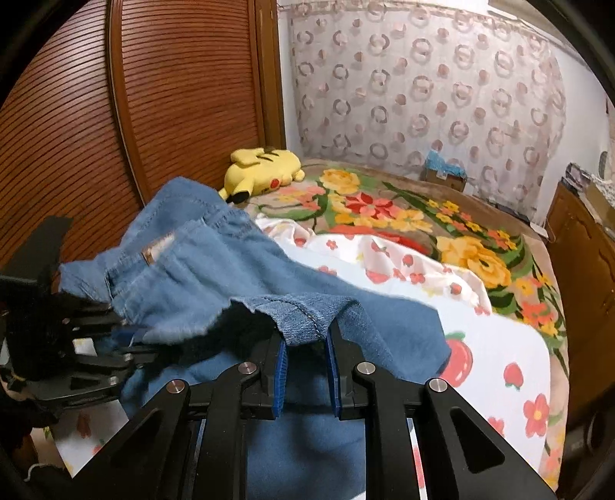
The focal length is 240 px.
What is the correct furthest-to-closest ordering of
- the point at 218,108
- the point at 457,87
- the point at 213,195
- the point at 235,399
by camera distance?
the point at 457,87, the point at 218,108, the point at 213,195, the point at 235,399

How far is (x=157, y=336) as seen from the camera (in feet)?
0.512

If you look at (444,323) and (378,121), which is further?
(378,121)

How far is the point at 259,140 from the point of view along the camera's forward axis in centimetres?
110.8

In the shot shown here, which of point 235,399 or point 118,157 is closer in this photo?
point 235,399

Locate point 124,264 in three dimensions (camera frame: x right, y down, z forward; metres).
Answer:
(-0.212, 0.000, 0.237)

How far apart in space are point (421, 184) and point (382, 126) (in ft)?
2.664

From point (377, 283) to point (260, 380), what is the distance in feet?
0.780

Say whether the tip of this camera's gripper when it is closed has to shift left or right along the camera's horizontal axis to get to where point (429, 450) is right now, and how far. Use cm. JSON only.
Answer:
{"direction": "right", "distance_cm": 3.8}

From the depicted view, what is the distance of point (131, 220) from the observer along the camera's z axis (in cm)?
70.6

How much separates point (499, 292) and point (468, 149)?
52.25 inches

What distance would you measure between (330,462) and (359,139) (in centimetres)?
201.6

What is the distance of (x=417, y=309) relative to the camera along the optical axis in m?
0.191

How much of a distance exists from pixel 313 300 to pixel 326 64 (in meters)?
2.043

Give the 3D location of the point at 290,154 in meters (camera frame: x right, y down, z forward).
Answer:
(-0.053, -0.532, 1.094)

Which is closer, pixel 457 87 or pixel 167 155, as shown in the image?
pixel 167 155

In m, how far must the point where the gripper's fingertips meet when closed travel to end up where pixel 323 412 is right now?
0.062

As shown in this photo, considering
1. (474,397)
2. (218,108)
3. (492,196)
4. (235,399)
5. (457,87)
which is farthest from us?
(492,196)

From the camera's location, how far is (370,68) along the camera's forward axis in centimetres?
129.7

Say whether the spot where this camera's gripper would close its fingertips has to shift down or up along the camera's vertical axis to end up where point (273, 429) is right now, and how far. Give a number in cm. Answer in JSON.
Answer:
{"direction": "down", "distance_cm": 6.9}

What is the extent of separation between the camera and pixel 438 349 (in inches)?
6.43

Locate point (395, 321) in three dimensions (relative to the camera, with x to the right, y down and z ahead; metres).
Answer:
(0.074, 0.045, 0.177)

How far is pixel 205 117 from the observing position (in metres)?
0.793

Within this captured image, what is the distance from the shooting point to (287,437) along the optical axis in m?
0.126

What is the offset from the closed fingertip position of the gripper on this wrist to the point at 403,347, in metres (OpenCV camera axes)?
(0.075, 0.025, 0.034)

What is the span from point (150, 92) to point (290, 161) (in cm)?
70.0

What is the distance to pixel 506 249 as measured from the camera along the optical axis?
0.730 meters
